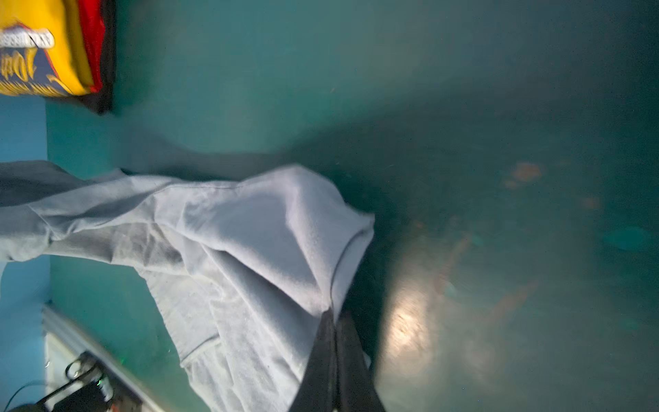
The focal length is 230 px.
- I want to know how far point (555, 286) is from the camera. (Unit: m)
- That's 0.166 m.
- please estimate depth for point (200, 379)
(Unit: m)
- That's 0.322 m.
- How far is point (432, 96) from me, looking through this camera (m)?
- The depth is 0.189 m.
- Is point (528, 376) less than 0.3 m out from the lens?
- yes
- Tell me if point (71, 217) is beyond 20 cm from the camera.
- yes
